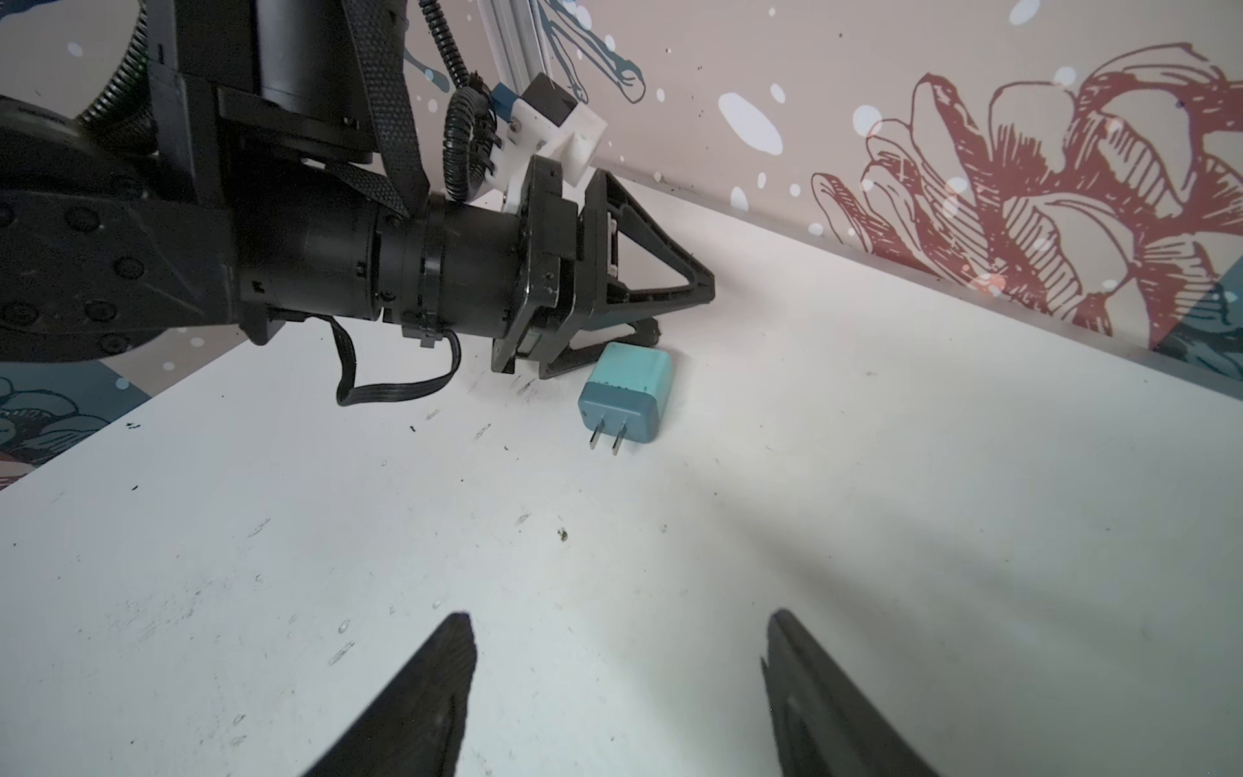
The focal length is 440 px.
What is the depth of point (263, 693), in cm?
19.4
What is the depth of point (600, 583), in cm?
20.0
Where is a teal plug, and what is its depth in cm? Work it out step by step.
Pixel: (623, 397)
Edges: (612, 435), (639, 346)
Apparent size = √((639 − 612)² + (435 − 346)²) = 93 px
Physical size ≈ 4.9 cm
Distance from the camera = focal length × physical size ÷ apparent size = 440 × 4.9 ÷ 93 = 23.2 cm
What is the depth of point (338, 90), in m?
0.14
